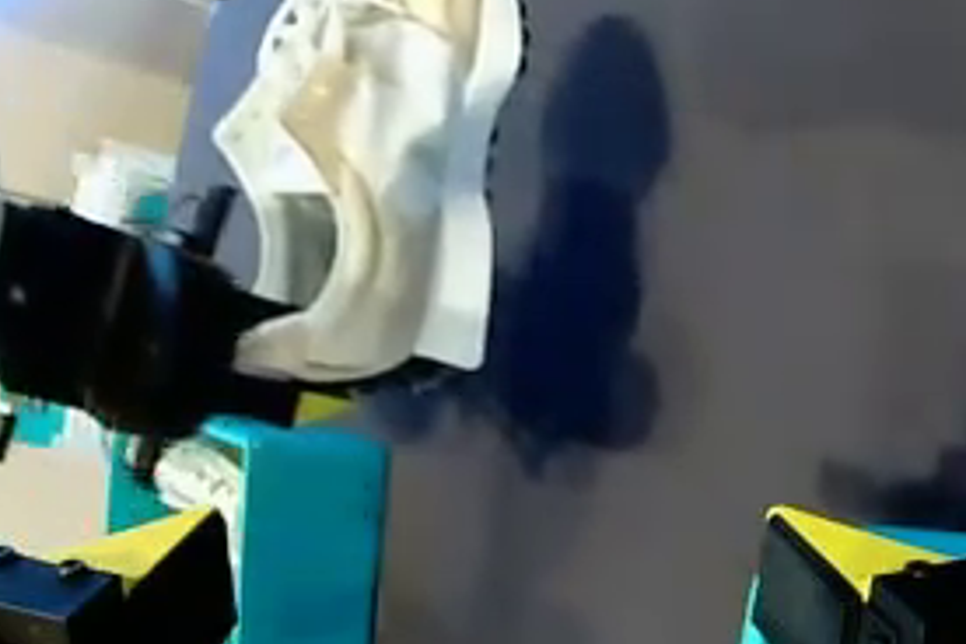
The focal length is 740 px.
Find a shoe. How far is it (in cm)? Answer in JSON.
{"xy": [351, 145], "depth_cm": 32.5}
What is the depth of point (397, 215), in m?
0.334
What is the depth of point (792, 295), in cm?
41.1
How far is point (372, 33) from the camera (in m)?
0.339
